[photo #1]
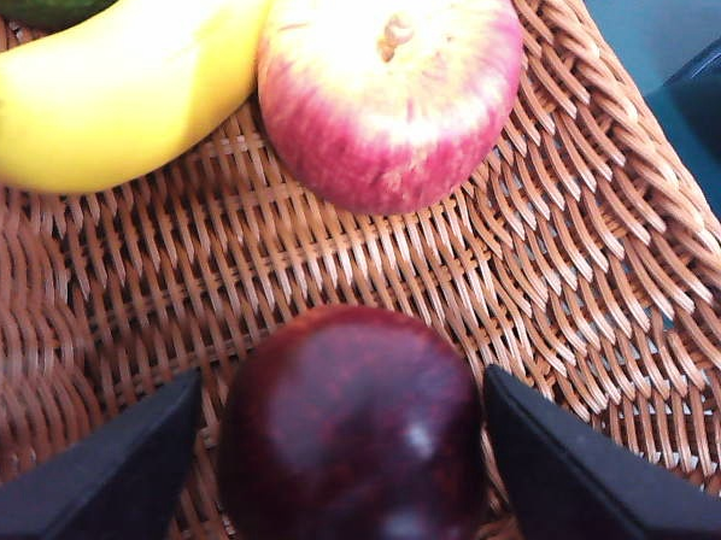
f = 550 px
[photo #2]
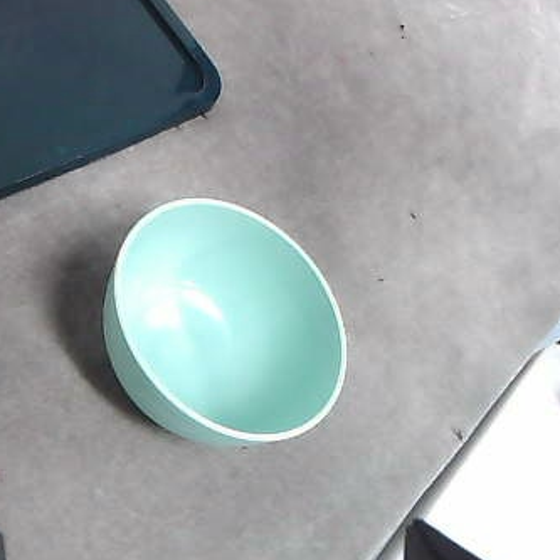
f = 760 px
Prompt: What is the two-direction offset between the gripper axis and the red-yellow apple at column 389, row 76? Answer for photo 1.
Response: 10 mm to the right / 64 mm up.

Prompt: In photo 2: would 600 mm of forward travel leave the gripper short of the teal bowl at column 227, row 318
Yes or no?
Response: No.

